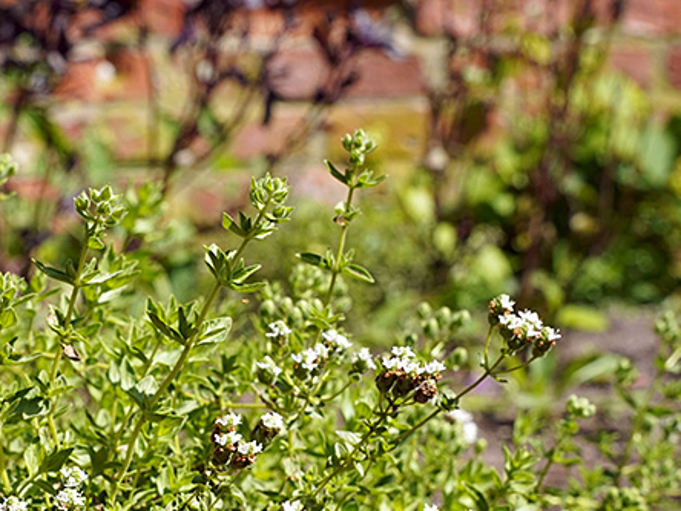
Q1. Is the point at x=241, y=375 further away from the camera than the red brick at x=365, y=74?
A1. no

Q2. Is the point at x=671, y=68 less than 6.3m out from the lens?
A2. yes

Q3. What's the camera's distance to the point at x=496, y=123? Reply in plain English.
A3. In this image, the depth of the point at x=496, y=123 is roughly 270.8cm.

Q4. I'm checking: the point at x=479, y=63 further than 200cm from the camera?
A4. yes

